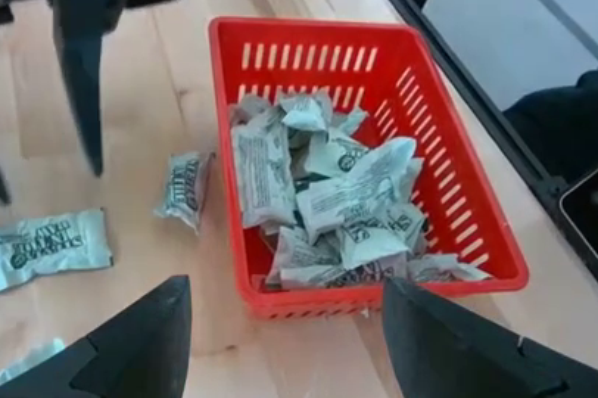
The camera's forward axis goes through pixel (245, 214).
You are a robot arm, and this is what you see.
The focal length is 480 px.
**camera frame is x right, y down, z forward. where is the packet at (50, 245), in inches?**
[-3.5, 0.6, 8.6]

